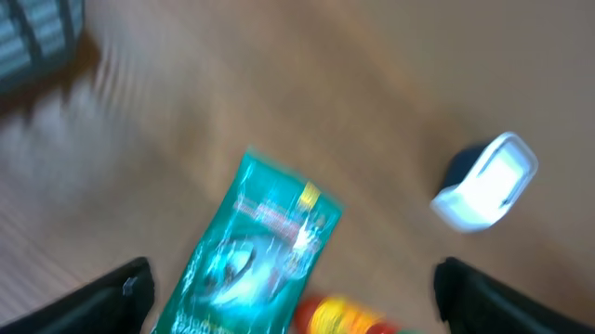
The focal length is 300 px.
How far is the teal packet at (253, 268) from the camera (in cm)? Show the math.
Actual size ≈ 12.3 cm
Endpoints: (200, 240), (301, 293)
Size in pixels = √((301 − 200)² + (293 − 240)²) = 114 px
Distance = focal length × actual size / size in pixels = 300 × 12.3 / 114 = 32.4 cm
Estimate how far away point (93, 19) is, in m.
0.321
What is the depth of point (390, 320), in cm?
39.4
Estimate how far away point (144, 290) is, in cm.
9.1
